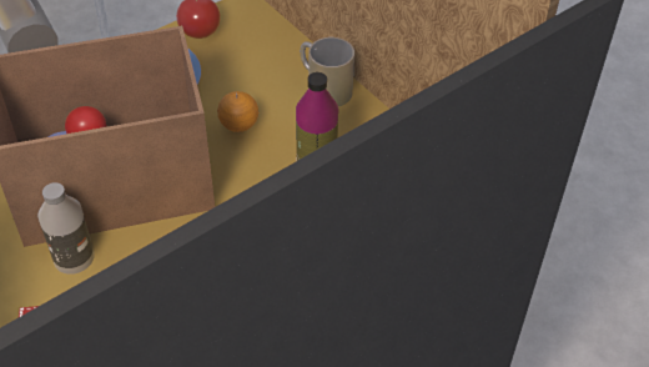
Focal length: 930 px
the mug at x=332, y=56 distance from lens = 1.7 m
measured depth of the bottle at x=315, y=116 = 1.4 m
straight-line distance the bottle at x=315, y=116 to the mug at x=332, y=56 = 0.3 m
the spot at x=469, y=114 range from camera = 1.1 m
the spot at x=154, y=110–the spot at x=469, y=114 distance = 0.7 m
